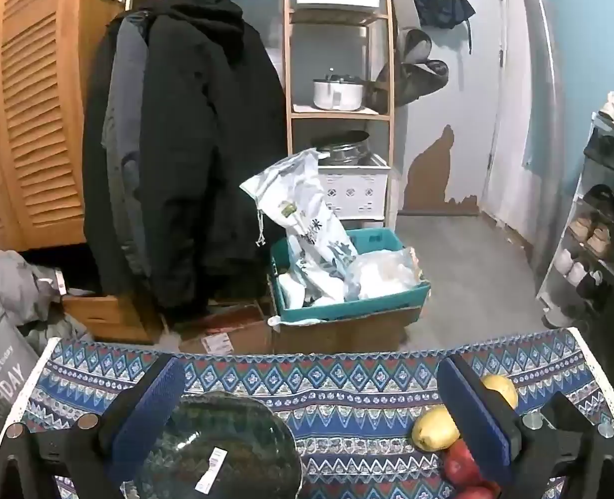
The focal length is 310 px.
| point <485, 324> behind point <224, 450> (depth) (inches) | 27.2 |
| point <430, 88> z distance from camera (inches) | 31.1 |
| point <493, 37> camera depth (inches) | 49.2 |
